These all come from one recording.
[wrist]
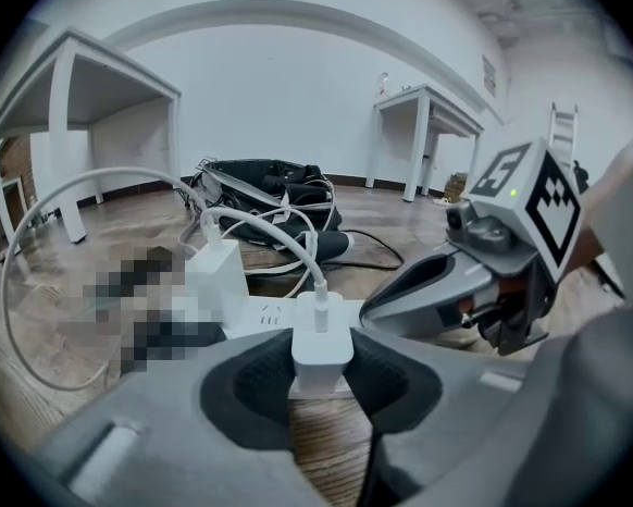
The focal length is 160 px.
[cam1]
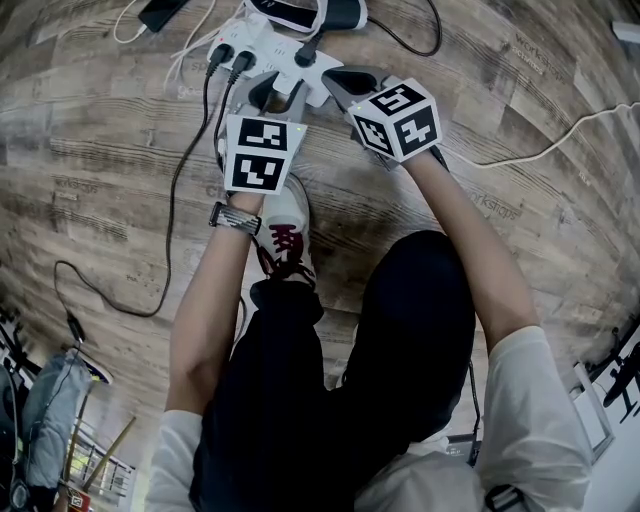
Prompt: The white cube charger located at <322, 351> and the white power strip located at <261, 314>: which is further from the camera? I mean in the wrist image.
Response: white power strip

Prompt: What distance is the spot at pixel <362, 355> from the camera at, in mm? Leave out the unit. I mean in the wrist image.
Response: 71

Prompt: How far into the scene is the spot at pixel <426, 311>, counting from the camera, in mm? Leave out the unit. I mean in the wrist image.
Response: 97

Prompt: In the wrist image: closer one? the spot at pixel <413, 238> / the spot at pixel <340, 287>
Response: spot at pixel <340, 287>

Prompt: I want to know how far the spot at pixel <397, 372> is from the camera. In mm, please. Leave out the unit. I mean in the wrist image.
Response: 52

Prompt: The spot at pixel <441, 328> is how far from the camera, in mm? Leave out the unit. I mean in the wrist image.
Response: 96

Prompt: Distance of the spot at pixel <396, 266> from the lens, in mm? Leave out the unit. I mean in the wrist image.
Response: 289

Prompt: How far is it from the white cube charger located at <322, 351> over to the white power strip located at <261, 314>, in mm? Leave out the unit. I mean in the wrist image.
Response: 89

